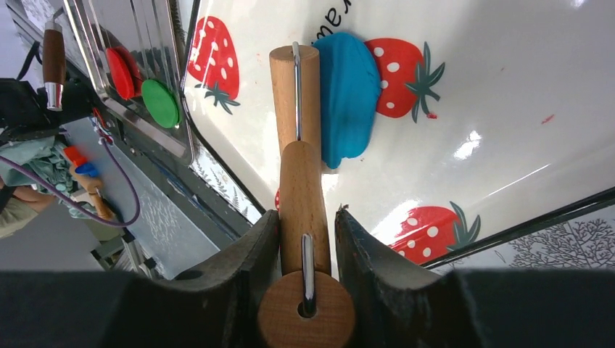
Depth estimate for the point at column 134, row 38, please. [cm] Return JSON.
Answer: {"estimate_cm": 35.7}
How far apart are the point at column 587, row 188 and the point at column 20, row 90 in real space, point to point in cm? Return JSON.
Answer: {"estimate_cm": 65.8}
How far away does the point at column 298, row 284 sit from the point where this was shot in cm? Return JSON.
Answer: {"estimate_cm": 9.8}
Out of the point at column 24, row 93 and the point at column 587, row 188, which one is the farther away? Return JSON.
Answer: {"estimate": "point at column 24, row 93"}
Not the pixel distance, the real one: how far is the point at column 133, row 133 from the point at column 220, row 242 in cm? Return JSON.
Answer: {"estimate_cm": 22.7}
